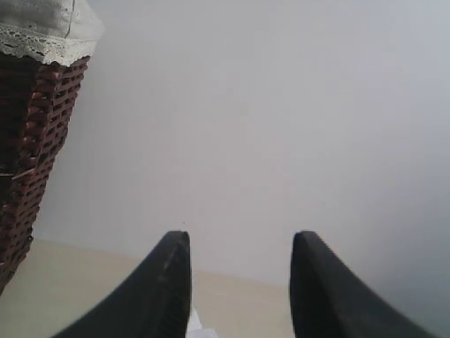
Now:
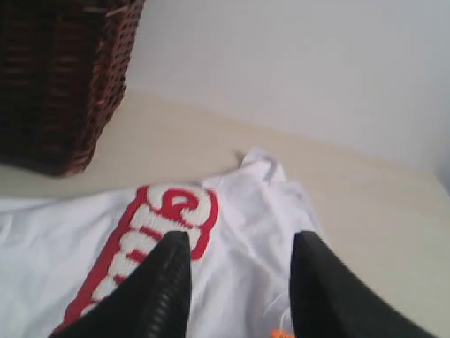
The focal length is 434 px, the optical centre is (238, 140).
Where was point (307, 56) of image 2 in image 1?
[218, 195]
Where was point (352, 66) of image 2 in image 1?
[261, 203]
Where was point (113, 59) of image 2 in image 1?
[17, 218]
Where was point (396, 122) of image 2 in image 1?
hidden
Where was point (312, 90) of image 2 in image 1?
[226, 227]
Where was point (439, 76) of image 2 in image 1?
[339, 208]
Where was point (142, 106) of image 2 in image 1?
[50, 257]
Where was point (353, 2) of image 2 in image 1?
[255, 146]
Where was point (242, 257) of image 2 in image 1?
out of view
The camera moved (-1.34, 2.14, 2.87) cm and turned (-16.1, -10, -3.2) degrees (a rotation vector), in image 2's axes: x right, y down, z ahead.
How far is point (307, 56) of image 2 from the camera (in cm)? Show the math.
In image 1: (218, 195)
Lens distortion: small
With the camera's turn undone = (218, 195) rotated by (16.1, 10, 3.2) degrees = (295, 73)
Shift in y = 73 - 56 = 17 px
Pixels from centre = 73 - 140 = -67 px
Depth = (focal length × move down - pixels from centre × move ahead) / shift = (434 × 2.14 - (-67) × 2.87) / 17 = (928.76 - (-192.29)) / 17 = 1121.05 / 17 = 65.9 cm
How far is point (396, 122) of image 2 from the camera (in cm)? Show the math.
In image 1: hidden, so can't triangulate
Depth ≈ 72.4 cm
